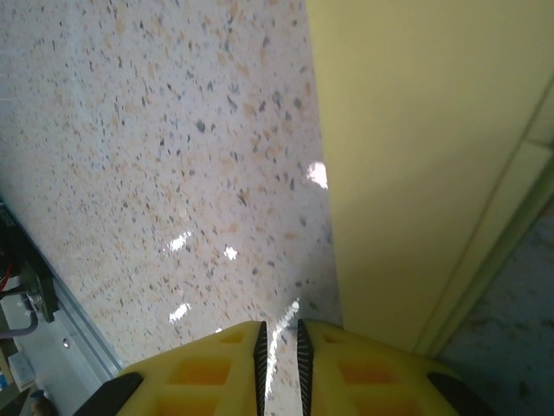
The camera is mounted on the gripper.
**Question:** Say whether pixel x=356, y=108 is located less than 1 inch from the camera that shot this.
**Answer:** No.

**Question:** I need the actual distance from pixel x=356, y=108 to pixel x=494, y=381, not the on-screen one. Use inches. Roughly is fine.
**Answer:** Just about 2 inches.

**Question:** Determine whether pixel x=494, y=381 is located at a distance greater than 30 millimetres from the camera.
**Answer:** Yes.

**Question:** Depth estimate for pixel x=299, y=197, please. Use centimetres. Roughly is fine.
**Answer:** Around 8 centimetres.

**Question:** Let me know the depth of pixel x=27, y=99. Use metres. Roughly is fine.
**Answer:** Its depth is about 0.20 metres.

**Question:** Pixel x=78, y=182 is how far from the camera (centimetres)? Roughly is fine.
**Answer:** Pixel x=78, y=182 sits about 18 centimetres away.

